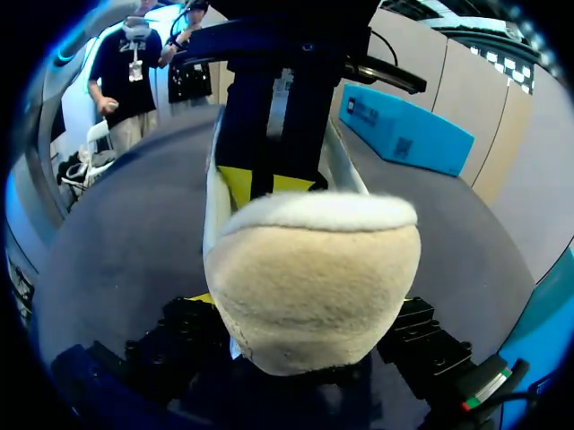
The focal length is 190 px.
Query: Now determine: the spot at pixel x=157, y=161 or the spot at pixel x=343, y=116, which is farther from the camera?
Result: The more distant is the spot at pixel x=343, y=116.
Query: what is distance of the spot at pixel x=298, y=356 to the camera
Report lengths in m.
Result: Estimated at 0.052 m.
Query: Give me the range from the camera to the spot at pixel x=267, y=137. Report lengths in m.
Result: It's about 0.083 m away.
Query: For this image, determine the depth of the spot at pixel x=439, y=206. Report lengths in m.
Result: Somewhere near 0.267 m.
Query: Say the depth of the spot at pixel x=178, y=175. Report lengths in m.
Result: That's 0.241 m.
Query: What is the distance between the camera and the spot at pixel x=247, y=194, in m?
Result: Somewhere near 0.097 m.
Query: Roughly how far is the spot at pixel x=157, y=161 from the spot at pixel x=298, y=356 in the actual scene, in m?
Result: They're about 0.382 m apart.
